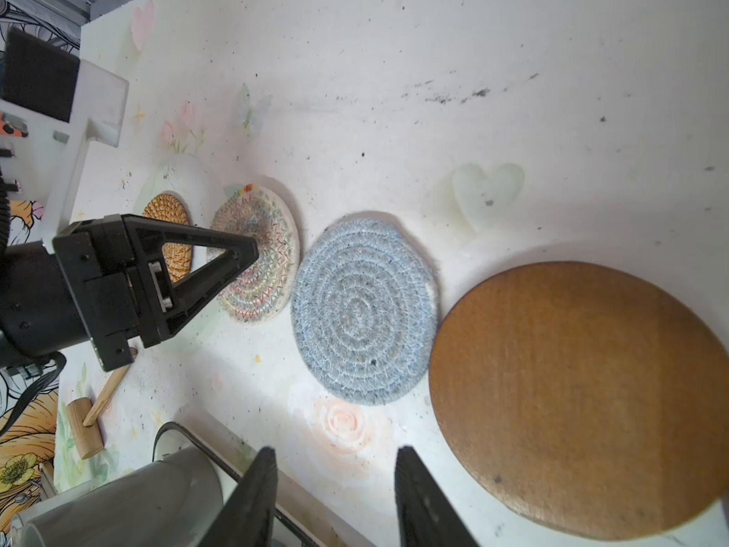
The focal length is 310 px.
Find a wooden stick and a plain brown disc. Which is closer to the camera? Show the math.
Wooden stick: pixel (116, 381), depth: about 38.1 cm
Plain brown disc: pixel (589, 402), depth: about 12.8 cm
Compare the depths: 12.8 < 38.1
Answer: plain brown disc
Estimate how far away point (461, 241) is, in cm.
16.5
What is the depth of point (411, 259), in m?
0.17
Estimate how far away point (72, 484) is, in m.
0.50
